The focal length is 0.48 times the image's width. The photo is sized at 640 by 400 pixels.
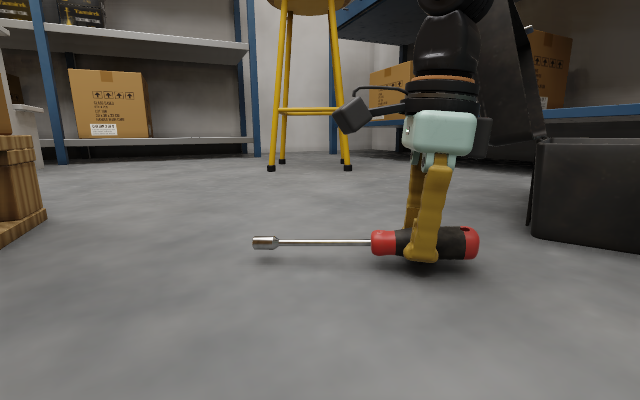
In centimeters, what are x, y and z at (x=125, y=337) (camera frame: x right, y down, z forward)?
(-13.4, 9.5, 21.8)

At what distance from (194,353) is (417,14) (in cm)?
179.8

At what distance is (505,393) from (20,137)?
25.36 inches

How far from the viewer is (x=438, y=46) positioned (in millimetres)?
263

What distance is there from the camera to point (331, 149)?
6.707 feet

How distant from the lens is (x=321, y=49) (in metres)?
2.341

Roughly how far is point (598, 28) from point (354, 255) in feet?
4.888

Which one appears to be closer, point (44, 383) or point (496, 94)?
point (44, 383)

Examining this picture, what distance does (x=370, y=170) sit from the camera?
46.05 inches

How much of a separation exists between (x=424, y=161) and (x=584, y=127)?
1411mm

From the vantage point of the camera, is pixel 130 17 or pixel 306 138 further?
pixel 306 138

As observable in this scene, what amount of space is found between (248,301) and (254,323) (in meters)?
0.033

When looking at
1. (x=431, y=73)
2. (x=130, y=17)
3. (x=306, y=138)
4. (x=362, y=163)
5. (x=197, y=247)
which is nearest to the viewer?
(x=431, y=73)

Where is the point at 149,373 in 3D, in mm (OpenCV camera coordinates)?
(-100, 102, 185)

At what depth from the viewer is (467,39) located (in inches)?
9.96

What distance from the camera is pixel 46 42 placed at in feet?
4.559

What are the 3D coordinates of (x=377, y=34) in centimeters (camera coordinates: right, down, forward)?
(34.3, -98.7, 188.5)

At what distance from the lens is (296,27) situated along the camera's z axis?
223.9cm

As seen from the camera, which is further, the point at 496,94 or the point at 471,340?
the point at 496,94

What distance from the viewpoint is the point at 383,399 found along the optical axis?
16.6 centimetres

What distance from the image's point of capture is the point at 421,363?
0.627 feet

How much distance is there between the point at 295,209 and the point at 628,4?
56.30 inches

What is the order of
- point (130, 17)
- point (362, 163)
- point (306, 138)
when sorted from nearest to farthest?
point (362, 163), point (130, 17), point (306, 138)
